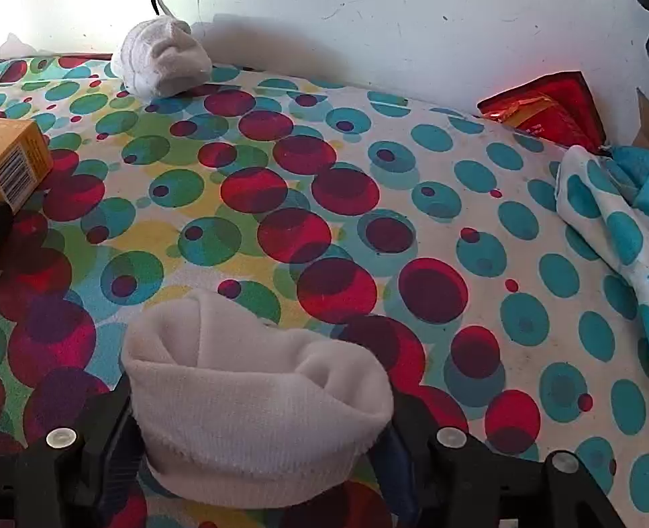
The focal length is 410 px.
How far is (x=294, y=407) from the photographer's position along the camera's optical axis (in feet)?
0.246

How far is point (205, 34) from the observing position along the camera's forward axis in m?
0.235

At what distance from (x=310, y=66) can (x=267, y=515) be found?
24.4 cm

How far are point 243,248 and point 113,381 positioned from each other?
69 mm

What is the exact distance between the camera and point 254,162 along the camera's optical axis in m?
0.188

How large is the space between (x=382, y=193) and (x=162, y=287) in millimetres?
103

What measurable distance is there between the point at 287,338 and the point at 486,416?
81 mm

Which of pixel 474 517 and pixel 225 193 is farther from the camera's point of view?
pixel 225 193

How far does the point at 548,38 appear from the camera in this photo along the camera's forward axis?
0.195 m

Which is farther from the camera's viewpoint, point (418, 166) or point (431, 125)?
point (431, 125)

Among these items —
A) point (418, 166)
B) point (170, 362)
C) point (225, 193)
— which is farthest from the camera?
point (418, 166)

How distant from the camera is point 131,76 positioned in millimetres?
200

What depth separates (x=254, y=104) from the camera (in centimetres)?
21.8

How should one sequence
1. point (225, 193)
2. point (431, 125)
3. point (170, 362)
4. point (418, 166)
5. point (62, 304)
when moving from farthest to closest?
point (431, 125), point (418, 166), point (225, 193), point (62, 304), point (170, 362)

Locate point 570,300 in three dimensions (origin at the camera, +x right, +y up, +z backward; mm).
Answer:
(110, -16, -160)

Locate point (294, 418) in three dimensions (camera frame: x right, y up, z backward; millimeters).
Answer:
(-5, -29, -74)

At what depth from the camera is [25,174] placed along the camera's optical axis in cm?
15.3

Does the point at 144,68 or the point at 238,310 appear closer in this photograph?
the point at 238,310

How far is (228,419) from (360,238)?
105mm

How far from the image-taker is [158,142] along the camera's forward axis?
0.626ft

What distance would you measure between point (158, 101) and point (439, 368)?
0.668 ft

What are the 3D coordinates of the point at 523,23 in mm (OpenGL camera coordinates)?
(123, 137, -193)

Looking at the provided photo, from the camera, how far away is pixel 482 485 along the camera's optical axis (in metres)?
0.065
